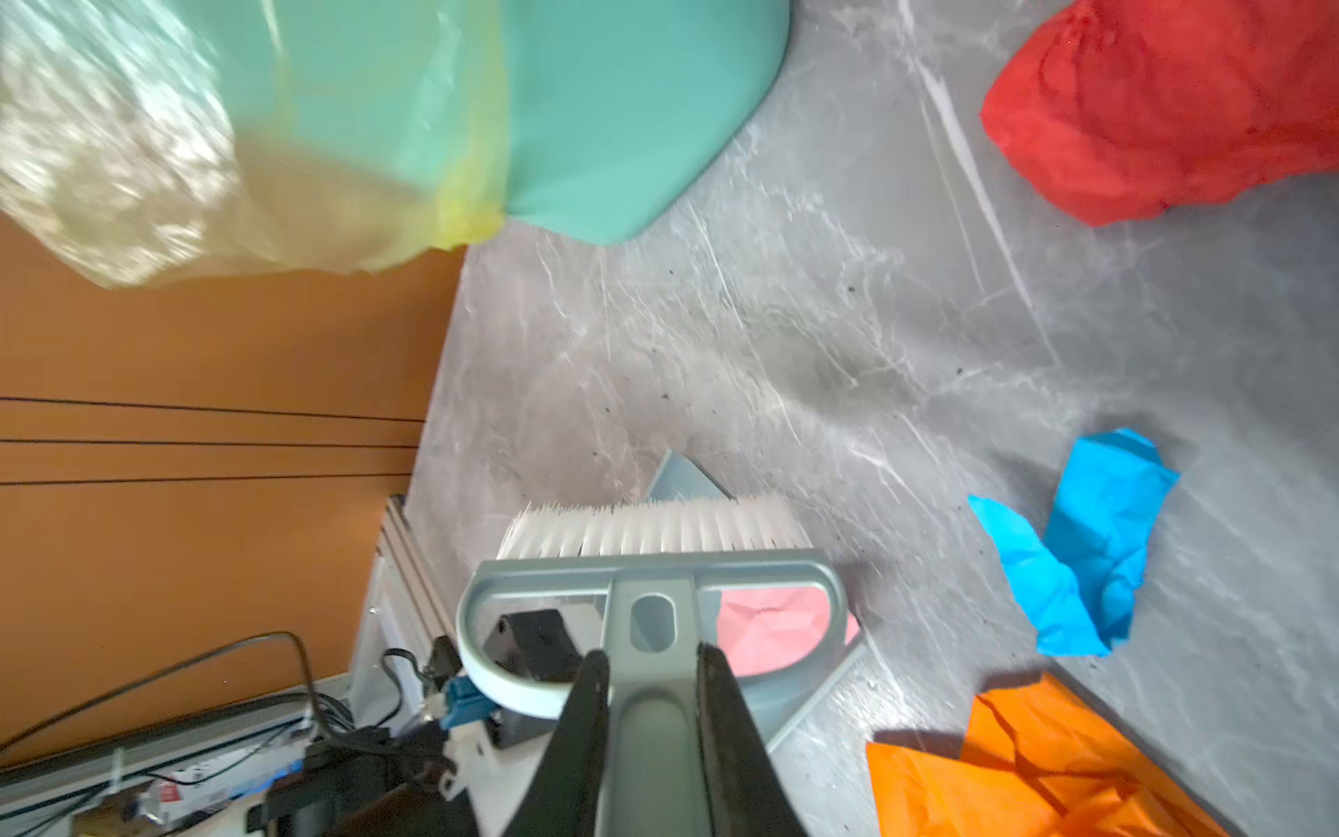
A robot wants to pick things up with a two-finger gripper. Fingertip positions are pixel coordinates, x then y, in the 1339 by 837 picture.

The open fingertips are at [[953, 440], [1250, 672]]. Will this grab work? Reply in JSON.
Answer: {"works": false, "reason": "slips"}

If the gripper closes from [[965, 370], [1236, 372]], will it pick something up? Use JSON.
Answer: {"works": false, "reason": "misses"}

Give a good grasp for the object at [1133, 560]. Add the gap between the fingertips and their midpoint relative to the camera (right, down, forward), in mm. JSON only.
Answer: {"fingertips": [[944, 511], [1208, 559]], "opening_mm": 66, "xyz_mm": [135, 39, 157]}

